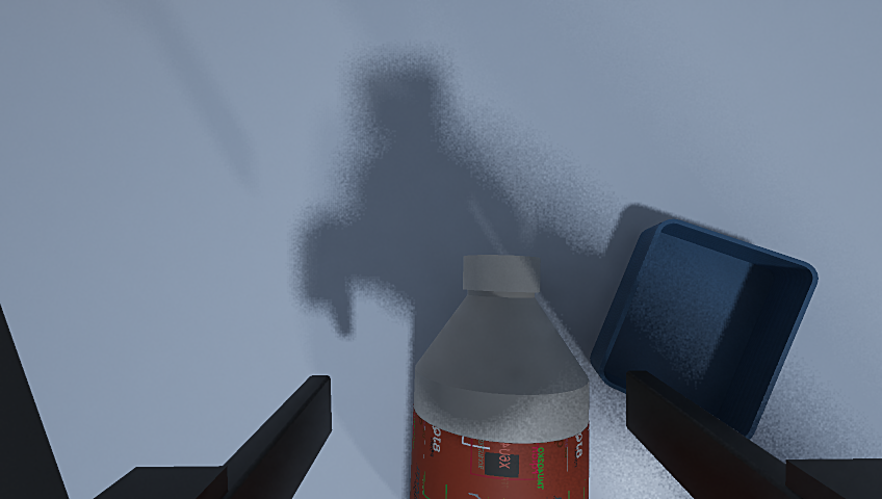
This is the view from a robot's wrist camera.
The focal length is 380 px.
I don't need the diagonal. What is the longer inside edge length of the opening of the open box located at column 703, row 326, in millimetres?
66 millimeters

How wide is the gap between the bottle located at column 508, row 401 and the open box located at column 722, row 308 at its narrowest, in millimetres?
6 millimeters

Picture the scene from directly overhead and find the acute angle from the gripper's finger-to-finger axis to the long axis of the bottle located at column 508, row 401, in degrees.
87 degrees

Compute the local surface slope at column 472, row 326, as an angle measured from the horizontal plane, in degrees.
41 degrees

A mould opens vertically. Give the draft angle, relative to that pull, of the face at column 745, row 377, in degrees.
0 degrees

